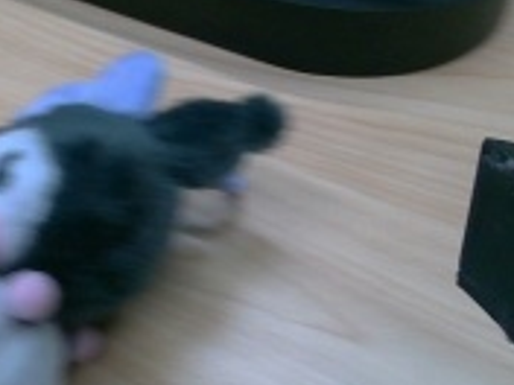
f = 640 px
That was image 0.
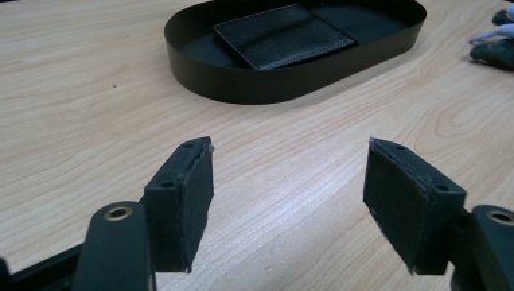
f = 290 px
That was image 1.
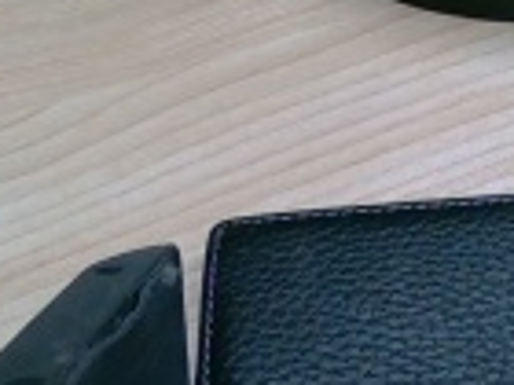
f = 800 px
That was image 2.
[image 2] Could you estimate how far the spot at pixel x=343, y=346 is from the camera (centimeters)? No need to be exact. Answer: Around 14 cm
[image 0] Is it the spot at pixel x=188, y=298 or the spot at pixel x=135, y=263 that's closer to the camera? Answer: The spot at pixel x=135, y=263
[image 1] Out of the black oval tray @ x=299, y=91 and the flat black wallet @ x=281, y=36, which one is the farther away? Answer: The flat black wallet
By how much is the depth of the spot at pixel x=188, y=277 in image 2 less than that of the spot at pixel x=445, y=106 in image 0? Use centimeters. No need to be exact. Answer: 7 cm
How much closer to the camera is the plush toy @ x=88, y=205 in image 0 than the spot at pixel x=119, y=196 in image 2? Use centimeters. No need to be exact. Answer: 5 cm
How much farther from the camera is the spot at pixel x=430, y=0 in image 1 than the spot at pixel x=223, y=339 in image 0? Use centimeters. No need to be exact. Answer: 27 cm
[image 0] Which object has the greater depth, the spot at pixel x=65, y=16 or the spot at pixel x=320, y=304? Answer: The spot at pixel x=65, y=16
